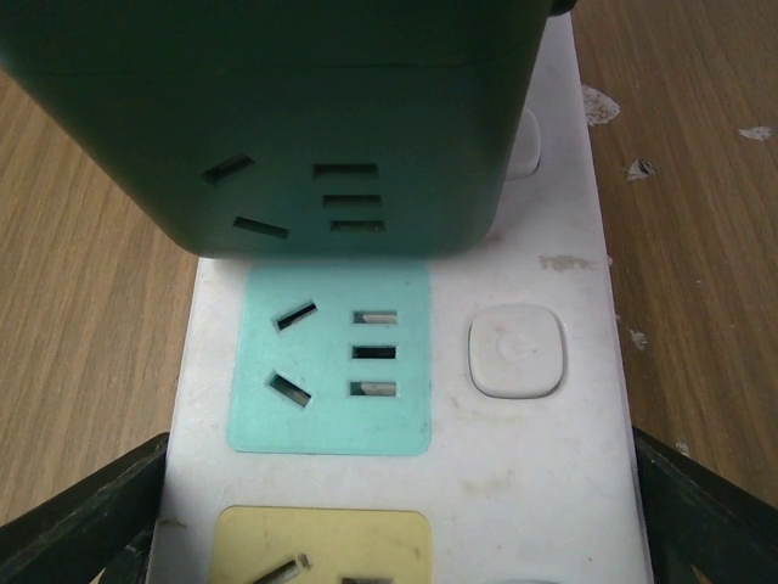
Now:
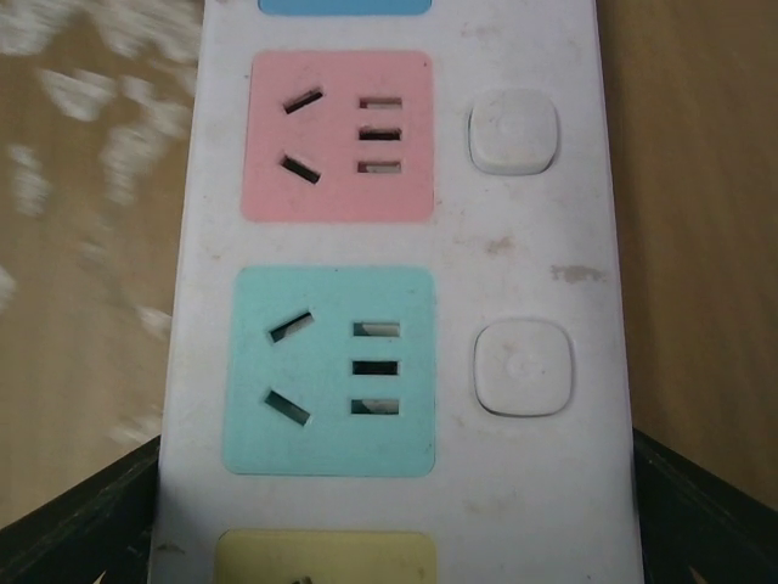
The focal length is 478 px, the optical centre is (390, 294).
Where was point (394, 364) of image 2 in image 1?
moved
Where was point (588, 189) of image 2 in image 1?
moved
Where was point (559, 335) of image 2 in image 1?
moved
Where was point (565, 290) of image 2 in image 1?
moved
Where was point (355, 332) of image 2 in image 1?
moved
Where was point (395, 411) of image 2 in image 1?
moved
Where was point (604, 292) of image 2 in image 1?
moved
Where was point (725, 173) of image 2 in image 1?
out of view
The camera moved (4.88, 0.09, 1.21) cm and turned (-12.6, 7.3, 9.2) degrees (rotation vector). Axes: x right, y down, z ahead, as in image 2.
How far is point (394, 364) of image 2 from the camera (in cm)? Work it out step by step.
Same point in image 1: it moved, so can't triangulate
Estimated depth ≈ 7.5 cm
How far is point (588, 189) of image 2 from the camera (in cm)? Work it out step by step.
Same point in image 1: it moved, so can't triangulate
Estimated depth ≈ 8.0 cm
